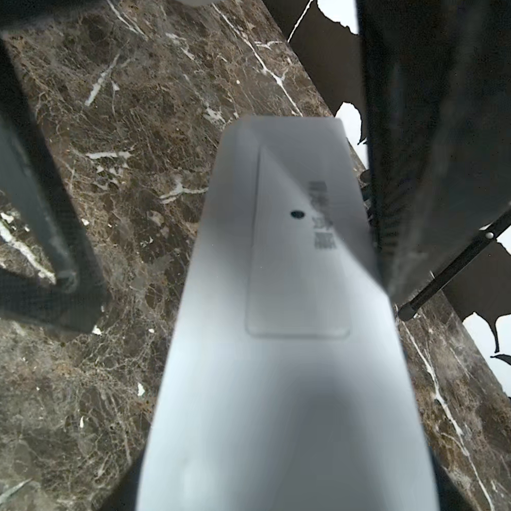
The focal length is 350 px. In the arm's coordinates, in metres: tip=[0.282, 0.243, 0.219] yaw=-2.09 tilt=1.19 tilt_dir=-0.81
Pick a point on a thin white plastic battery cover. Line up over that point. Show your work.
Thin white plastic battery cover: pixel (244, 388)
Going straight down, the gripper lands at: (104, 454)
Gap right in the picture: about -0.029 m, ignoring height (the point only appears right of the landing spot because of the viewpoint)
Gap up in the picture: about -0.002 m
Picture right, in the arm's axes = (cos(yaw), sin(yaw)) = (cos(-2.09), sin(-2.09)) = (-0.496, -0.868)
Picture up, in the arm's axes = (-sin(yaw), cos(yaw)) = (0.868, -0.496)
Move = gap right * picture right + gap up * picture up = -0.029 * (-0.496, -0.868) + (-0.002) * (0.868, -0.496) = (0.013, 0.026) m
Target = tip + move = (0.282, 0.243) + (0.013, 0.026) = (0.295, 0.269) m
Length of the move = sqrt(0.013^2 + 0.026^2) = 0.029 m
Lined up already (within 0.02 m)? 0.029 >= 0.02, so no
